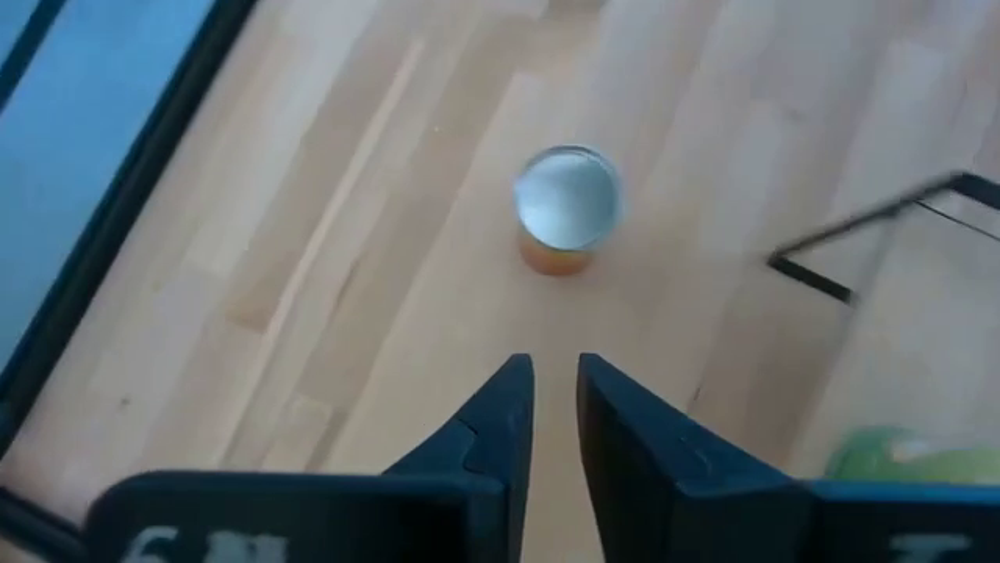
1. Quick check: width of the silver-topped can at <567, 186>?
6.5 cm.
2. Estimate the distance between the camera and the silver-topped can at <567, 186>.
31.8 cm.
